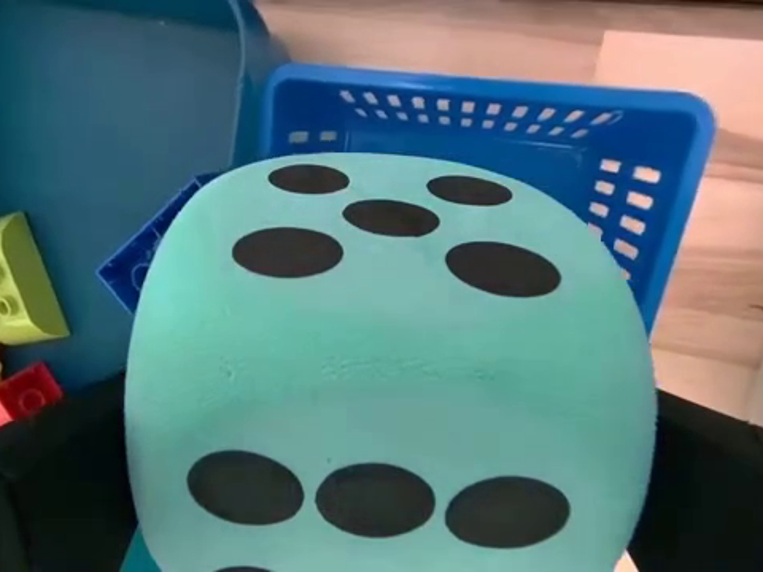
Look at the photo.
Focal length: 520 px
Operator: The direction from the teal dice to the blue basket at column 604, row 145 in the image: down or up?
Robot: up
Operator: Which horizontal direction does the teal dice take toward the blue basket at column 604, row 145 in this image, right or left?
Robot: right
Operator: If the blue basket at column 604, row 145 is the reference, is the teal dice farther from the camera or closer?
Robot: closer
